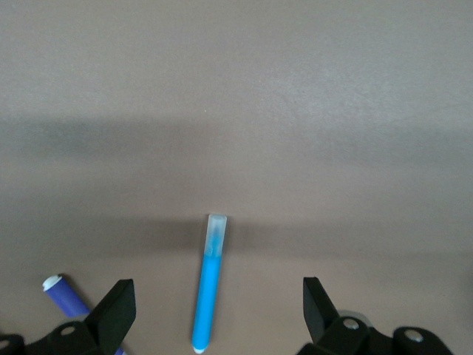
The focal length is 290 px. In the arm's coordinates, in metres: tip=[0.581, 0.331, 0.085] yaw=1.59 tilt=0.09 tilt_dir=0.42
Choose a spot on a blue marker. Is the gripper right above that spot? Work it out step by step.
Blue marker: at (217, 221)
Where the gripper would land: (221, 231)
Error right in the image ≈ -0.003 m
Error up in the image ≈ 0.008 m
Image right, in the arm's axes = (cos(yaw), sin(yaw)) = (cos(1.59), sin(1.59)) = (-0.019, 1.000)
Image up, in the arm's axes = (-sin(yaw), cos(yaw)) = (-1.000, -0.019)
Move = error right × image right + error up × image up = -0.003 × (-0.019, 1.000) + 0.008 × (-1.000, -0.019) = (-0.008, -0.003) m
Goal = tip + move = (0.581, 0.331) + (-0.008, -0.003) = (0.573, 0.328) m
Distance to move = √((-0.008)² + (-0.003)²) = 0.009 m
Lined up (within 0.02 m)? 0.009 < 0.02, so yes
